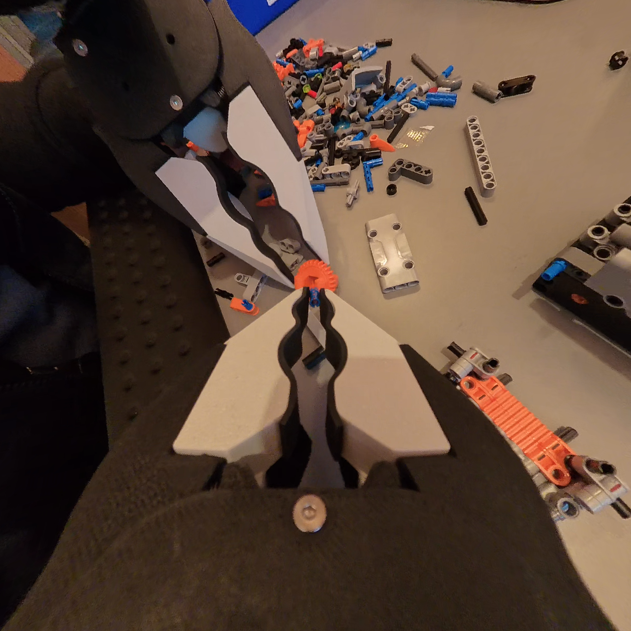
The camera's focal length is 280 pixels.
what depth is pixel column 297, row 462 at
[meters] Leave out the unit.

0.163

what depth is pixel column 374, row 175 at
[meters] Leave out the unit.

0.230

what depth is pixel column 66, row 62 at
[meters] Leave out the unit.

0.130

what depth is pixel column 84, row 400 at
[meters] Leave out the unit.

0.210

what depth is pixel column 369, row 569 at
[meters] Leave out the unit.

0.043

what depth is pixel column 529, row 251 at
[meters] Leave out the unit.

0.170

